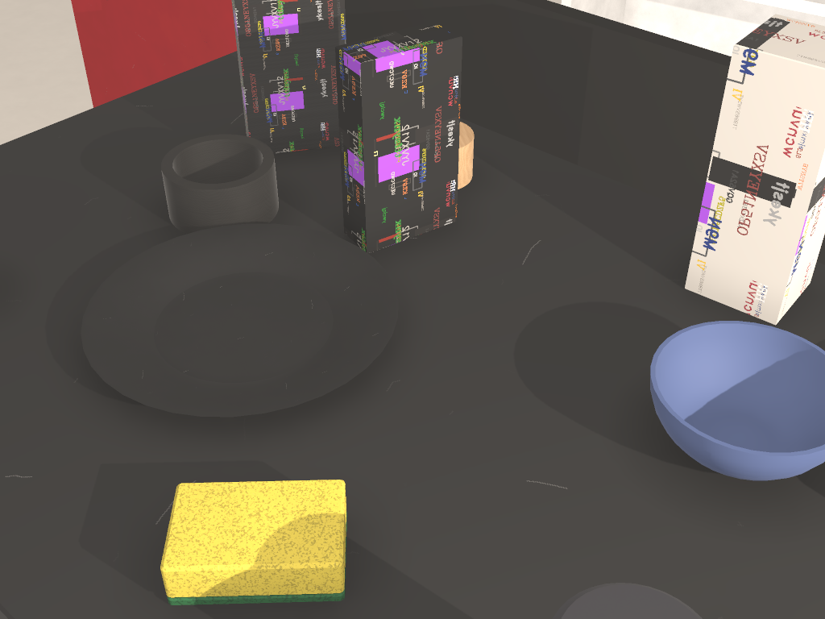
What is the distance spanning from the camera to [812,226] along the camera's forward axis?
738 mm

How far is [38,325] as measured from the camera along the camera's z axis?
0.769 m

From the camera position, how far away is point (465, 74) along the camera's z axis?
1068mm

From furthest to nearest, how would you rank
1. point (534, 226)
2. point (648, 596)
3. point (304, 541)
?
point (534, 226) → point (304, 541) → point (648, 596)

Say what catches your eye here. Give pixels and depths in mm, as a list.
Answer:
- bowl (742, 398): 695 mm
- box (765, 174): 713 mm

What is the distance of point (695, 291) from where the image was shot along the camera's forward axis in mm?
799

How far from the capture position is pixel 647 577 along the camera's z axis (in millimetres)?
586

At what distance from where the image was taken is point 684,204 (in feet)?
3.134

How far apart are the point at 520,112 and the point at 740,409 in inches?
17.91

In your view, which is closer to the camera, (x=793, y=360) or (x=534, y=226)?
(x=793, y=360)

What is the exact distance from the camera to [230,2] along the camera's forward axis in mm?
1529

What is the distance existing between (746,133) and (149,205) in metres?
0.504

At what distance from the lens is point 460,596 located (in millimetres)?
575

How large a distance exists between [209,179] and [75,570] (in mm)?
424

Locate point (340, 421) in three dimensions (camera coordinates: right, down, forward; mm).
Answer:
(-48, 75, 687)

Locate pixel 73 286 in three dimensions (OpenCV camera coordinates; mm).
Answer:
(-268, -18, 808)

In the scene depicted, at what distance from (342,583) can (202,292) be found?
31.0cm

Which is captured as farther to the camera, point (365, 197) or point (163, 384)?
point (365, 197)
